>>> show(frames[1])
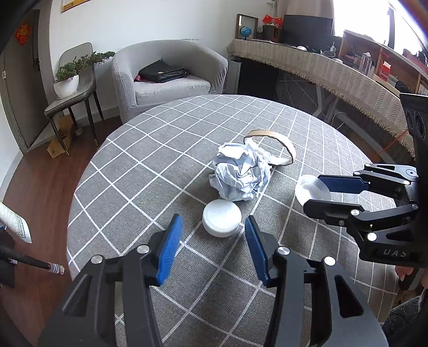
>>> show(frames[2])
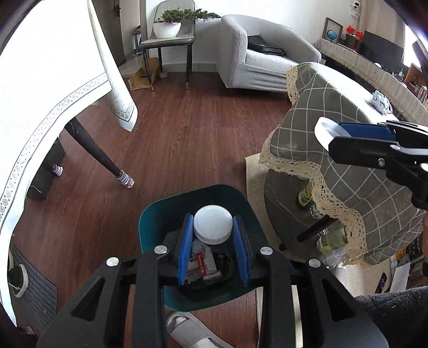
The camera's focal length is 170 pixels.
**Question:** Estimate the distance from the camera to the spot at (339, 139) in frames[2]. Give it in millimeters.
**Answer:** 80

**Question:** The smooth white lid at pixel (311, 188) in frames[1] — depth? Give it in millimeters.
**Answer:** 145

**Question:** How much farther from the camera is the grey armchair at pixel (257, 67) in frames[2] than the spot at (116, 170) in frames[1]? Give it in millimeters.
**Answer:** 705

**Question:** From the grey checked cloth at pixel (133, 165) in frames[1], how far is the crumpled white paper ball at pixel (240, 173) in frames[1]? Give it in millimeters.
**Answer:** 117

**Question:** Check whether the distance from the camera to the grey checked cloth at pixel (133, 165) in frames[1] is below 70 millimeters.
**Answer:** Nope.

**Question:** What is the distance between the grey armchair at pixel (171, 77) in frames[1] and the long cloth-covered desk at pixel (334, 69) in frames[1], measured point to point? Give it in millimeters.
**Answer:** 991

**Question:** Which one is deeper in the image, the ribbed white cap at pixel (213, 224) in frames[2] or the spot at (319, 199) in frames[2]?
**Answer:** spot at (319, 199) in frames[2]

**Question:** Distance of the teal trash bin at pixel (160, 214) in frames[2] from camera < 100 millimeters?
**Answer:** Nope.

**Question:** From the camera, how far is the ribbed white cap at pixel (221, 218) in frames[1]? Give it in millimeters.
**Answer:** 122

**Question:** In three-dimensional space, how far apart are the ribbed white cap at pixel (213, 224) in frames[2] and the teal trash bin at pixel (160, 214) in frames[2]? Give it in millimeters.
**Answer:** 257

